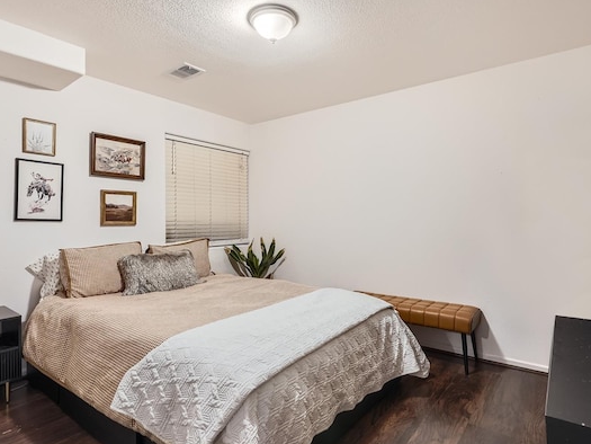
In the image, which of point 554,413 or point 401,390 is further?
point 401,390

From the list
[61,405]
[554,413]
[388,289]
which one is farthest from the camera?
[388,289]

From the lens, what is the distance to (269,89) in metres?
3.53

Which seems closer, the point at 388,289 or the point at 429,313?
the point at 429,313

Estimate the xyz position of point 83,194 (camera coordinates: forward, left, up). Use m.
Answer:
(3.21, 1.83, 0.24)

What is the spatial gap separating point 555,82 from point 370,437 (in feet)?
9.23

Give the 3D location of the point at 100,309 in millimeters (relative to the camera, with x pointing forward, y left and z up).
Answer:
(2280, 1198, -537)

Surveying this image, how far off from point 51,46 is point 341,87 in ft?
7.50

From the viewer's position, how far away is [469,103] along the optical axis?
3.18m

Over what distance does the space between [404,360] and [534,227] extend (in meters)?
1.49

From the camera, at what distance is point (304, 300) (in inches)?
94.4

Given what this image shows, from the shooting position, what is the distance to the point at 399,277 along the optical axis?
3575 mm

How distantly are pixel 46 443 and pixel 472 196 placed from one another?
11.1 feet

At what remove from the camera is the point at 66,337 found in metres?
2.22

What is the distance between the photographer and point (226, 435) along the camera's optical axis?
1.39 metres

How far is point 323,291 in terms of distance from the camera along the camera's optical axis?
104 inches

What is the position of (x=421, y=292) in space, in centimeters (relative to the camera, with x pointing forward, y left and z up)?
(344, -117, -65)

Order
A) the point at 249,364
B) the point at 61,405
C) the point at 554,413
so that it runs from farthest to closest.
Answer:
the point at 61,405
the point at 249,364
the point at 554,413

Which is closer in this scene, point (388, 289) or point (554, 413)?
point (554, 413)

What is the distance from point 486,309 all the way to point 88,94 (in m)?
3.85

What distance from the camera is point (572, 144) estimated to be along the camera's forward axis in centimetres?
274

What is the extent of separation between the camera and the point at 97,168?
10.7ft

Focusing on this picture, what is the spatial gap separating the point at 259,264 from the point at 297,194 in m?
0.95
